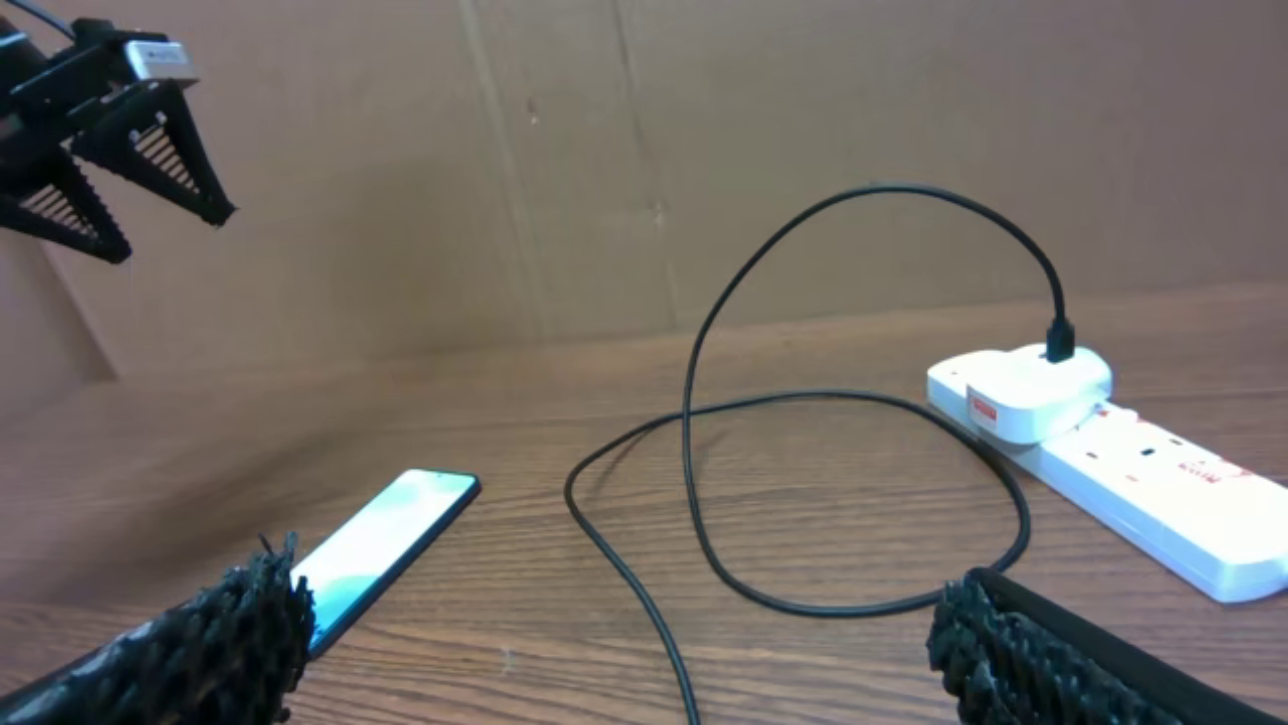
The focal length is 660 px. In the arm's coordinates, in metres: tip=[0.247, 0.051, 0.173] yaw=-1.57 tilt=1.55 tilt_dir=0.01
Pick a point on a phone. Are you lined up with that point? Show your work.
Phone: at (365, 554)
Spot straight below the gripper: below the image
Error right in the image ≈ -0.218 m
Error up in the image ≈ 0.248 m
Image right, in the arm's axes = (cos(yaw), sin(yaw)) = (cos(-1.57), sin(-1.57)) = (0.001, -1.000)
Image up, in the arm's axes = (-sin(yaw), cos(yaw)) = (1.000, 0.001)
Move = error right × image right + error up × image up = -0.218 × (0.001, -1.000) + 0.248 × (1.000, 0.001) = (0.248, 0.218) m
Goal = tip + move = (0.247, 0.051) + (0.248, 0.218) = (0.495, 0.269) m
Distance to move = √(0.248² + 0.218²) = 0.330 m
Lined up (within 0.02 m)? 0.330 ≥ 0.02, so no
